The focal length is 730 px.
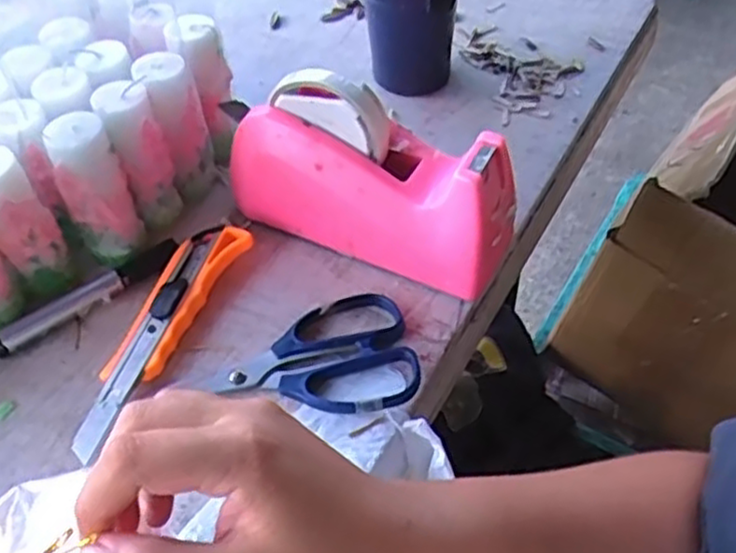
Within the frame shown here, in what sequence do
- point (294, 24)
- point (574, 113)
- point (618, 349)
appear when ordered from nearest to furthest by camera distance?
point (574, 113), point (294, 24), point (618, 349)

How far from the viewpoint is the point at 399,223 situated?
46.8 centimetres

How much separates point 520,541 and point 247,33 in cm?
56.8

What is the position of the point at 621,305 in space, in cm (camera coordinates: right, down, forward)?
(28.2, 3.3, 81.2)

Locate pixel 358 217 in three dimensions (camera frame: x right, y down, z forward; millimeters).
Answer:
(-6, -39, 476)

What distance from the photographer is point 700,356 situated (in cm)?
78.9

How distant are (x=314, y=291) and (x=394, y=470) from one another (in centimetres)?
13.2

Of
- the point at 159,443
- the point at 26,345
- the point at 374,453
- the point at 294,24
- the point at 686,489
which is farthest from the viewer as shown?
the point at 294,24

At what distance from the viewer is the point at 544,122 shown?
23.75 inches

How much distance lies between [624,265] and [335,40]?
0.38m

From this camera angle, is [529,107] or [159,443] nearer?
[159,443]

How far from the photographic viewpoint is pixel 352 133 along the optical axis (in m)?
0.46

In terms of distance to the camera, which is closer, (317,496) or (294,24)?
(317,496)

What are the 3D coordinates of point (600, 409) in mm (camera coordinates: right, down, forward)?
(305, 175, 960)

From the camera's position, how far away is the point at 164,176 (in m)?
0.52

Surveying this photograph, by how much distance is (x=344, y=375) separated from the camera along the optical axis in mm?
446

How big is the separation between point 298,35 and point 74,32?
0.789 feet

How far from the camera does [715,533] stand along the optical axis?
0.33 metres

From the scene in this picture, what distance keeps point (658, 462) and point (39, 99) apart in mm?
430

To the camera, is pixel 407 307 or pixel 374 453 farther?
pixel 407 307

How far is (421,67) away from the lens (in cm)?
59.7

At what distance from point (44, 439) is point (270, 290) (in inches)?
6.57

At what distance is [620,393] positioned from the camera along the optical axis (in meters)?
0.88
